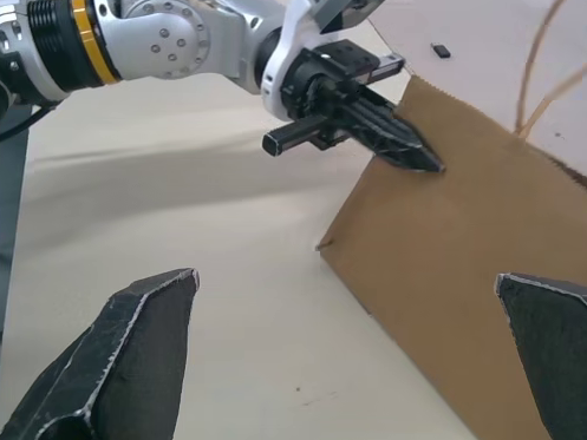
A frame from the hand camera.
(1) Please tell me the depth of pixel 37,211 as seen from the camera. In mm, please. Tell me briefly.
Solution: Along the camera's viewing axis, pixel 37,211 is 350 mm out.
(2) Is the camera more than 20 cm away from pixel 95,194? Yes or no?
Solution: yes
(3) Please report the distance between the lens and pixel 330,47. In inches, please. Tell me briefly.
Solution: Pixel 330,47 is at a depth of 11.5 in.
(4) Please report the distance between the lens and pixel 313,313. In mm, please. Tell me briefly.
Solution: From the viewpoint of this photo, pixel 313,313 is 312 mm away.
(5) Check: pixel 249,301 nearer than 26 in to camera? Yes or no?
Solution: yes
